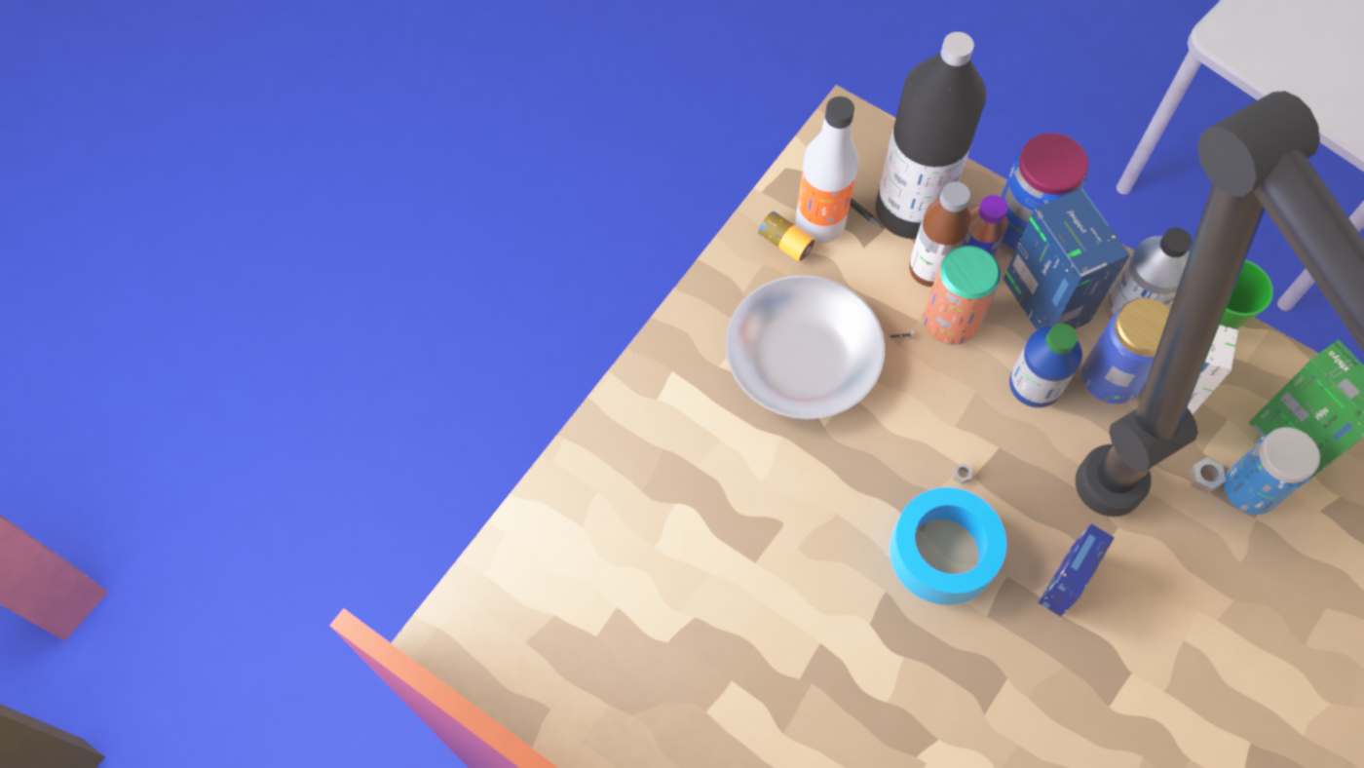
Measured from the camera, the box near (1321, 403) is 1.39 meters away.
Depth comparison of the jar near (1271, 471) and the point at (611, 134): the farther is the point at (611, 134).
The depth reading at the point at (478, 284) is 2.61 meters.
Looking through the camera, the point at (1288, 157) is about 0.98 meters away.
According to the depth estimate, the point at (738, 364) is 1.53 meters from the camera.
